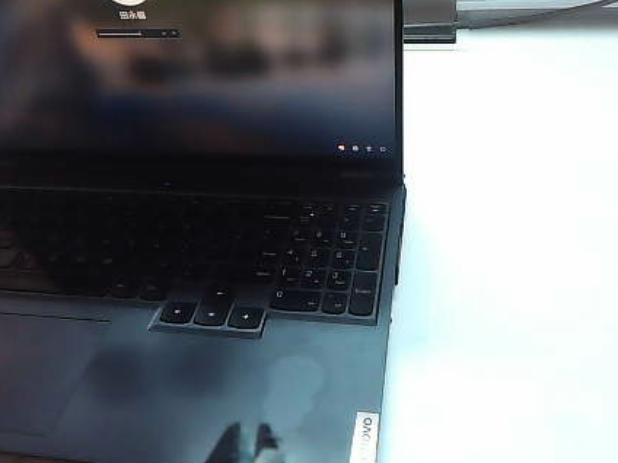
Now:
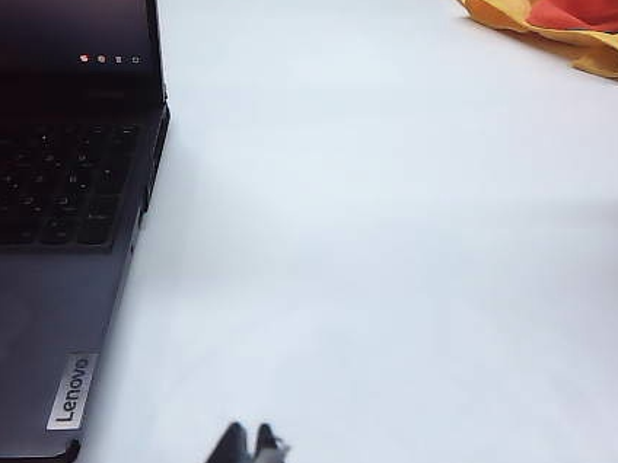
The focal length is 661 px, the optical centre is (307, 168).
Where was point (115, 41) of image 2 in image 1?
[367, 133]
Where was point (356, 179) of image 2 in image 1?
[580, 260]
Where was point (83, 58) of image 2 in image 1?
[341, 148]
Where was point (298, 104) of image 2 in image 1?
[519, 177]
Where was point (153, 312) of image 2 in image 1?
[410, 377]
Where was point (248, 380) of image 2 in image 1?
[494, 448]
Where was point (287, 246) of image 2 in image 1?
[519, 325]
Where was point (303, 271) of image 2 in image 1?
[535, 351]
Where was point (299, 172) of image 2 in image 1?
[525, 250]
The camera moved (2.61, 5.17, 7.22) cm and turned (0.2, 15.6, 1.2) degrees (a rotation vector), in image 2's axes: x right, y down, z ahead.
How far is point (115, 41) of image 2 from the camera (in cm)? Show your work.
Match in image 1: (367, 133)
Lens distortion: small
With the camera's turn undone = (367, 133) rotated by (-0.2, -15.6, -1.2) degrees = (185, 136)
Parallax in y = 136 - 41 = 95 px
Pixels from centre = 136 - 168 = -32 px
Depth = (focal length * move down - pixels from centre * move ahead) / parallax = (661 * 5.17 - (-32) * 7.22) / 95 = (3417.37 - (-231.04)) / 95 = 3648.41 / 95 = 38.4 cm
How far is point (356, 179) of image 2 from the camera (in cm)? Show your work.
Match in image 1: (580, 260)
Lens distortion: small
With the camera's turn undone = (580, 260) rotated by (-0.2, -15.6, -1.2) degrees = (388, 252)
Parallax in y = 252 - 179 = 73 px
Pixels from centre = 252 - 168 = 84 px
Depth = (focal length * move down - pixels from centre * move ahead) / parallax = (661 * 5.17 - 84 * 7.22) / 73 = (3417.37 - 606.48) / 73 = 2810.89 / 73 = 38.5 cm
